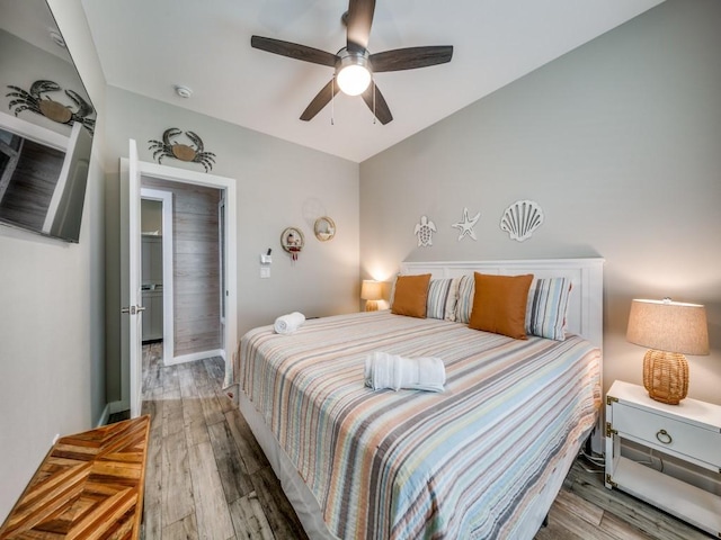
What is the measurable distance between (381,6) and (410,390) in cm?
215

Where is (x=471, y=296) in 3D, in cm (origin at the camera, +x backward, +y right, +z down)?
(-233, 95, 23)

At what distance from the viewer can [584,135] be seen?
6.45 feet

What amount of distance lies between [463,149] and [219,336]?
3964mm

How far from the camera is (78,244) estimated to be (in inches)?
59.7

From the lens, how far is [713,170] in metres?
1.51

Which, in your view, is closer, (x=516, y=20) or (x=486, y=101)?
(x=516, y=20)

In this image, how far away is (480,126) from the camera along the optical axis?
8.48ft

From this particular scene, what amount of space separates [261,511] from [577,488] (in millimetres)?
1774

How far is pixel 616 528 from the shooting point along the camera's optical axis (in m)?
1.33

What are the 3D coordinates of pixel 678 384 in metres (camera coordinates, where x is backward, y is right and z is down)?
(-1.43, 1.68, 0.60)

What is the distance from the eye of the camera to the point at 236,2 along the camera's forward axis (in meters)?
1.63

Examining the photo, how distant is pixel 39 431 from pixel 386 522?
1278mm

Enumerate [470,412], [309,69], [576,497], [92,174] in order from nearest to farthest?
[470,412] → [576,497] → [92,174] → [309,69]

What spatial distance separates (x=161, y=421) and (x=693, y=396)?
3.61 meters

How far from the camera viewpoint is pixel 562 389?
133 cm

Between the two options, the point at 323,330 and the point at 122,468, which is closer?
the point at 122,468

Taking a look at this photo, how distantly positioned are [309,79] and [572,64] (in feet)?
6.60

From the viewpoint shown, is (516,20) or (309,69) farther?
(309,69)

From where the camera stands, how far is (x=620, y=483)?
1532mm

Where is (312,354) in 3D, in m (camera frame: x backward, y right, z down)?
(-1.44, -0.25, 0.45)

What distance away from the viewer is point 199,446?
1882mm

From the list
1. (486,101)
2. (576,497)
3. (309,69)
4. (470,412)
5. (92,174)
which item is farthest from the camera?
(486,101)
